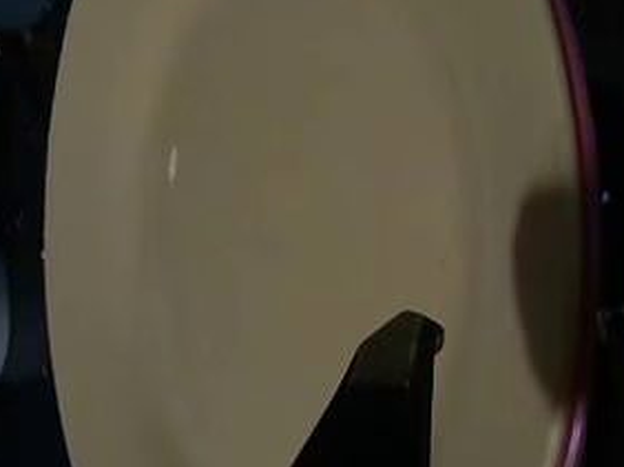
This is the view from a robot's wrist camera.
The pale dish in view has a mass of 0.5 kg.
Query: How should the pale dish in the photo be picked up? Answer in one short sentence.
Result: Grip it gently but firmly by the rim and keep it level so it doesn't slip or knock against anything.
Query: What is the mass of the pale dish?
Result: 0.5 kg
Query: I'm checking: the surface at 304,113 further than 42 cm from the camera?
Result: No
Query: Along the viewing direction, how far away is the yellow plate seen at 302,136?
Result: 19.2 cm
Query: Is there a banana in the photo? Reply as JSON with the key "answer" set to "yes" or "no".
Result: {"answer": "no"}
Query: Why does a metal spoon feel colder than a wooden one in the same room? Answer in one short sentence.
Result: Metal conducts heat away from your hand faster than wood does.
Query: Can you tell if the surface at 381,284 is closer to the camera than the surface at 253,397?
Result: Yes
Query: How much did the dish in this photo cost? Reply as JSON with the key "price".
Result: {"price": "can't tell from the photo"}
